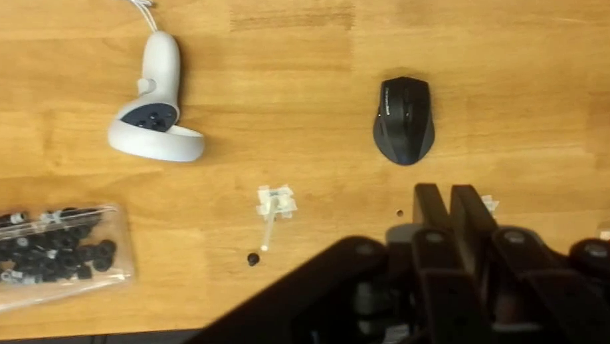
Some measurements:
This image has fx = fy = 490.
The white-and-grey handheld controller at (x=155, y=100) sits 53.3 centimeters from the camera.
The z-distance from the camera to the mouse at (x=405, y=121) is 54.0 centimeters.
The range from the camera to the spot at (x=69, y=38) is 55.7 centimeters.
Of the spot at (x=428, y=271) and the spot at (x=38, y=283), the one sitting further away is the spot at (x=38, y=283).
